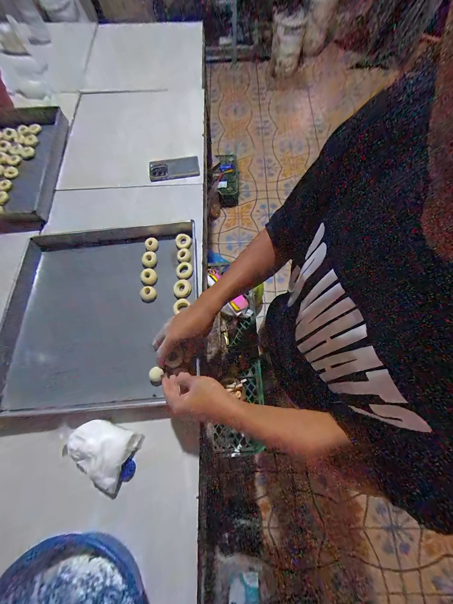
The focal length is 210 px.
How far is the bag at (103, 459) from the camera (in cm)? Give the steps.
Endpoints: (65, 442), (135, 470)
Real size ≈ 15.0 cm
Apparent size = √((135 − 65)² + (470 − 442)²) = 75 px
Depth = focal length × real size ÷ apparent size = 210 × 15.0 ÷ 75 = 42.0 cm
